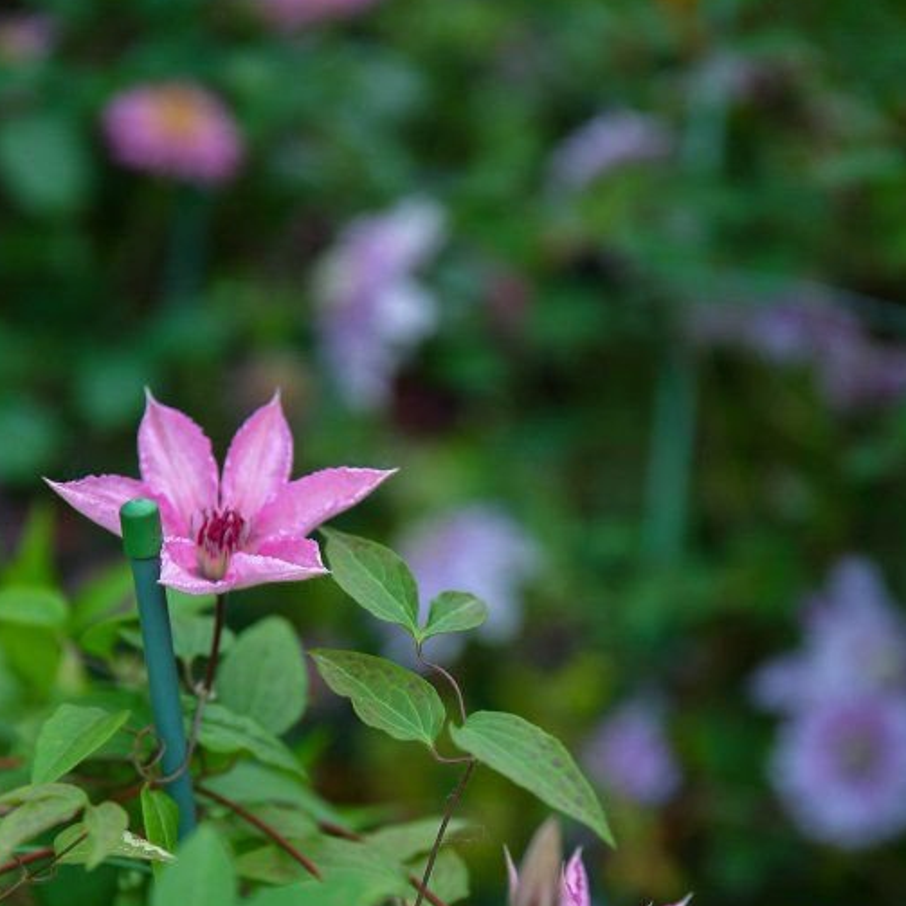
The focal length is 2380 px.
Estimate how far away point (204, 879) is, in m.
0.610
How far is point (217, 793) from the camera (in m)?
0.790
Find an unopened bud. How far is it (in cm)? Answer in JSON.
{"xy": [537, 881], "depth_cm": 64.6}
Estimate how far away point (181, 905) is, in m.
0.605
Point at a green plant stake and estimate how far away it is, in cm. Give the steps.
Location: (159, 651)
Opposite edges: (137, 499), (184, 838)
Apparent size = √((184 - 137)² + (838 - 499)²) = 342 px
True size ≈ 10.1 cm
Depth = focal length × true size / apparent size = 2380 × 10.1 / 342 = 70.3 cm
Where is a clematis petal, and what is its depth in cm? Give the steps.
Location: (240, 566)
Opposite edges: (163, 571), (321, 562)
Apparent size = √((321 - 163)² + (571 - 562)²) = 158 px
True size ≈ 4.8 cm
Depth = focal length × true size / apparent size = 2380 × 4.8 / 158 = 72.3 cm
